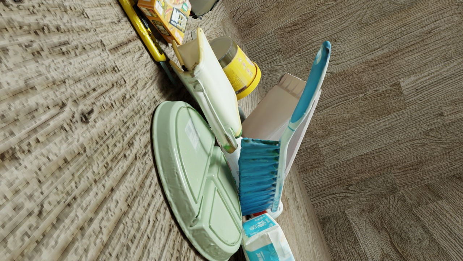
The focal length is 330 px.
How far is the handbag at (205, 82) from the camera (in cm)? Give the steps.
Opposite edges: (173, 41), (232, 153)
Real span ≈ 19.8 cm
Span in pixels = √((232 − 173)² + (153 − 41)²) = 127 px
Distance from the camera = focal length × real span ÷ span in pixels = 330 × 19.8 ÷ 127 = 51.4 cm
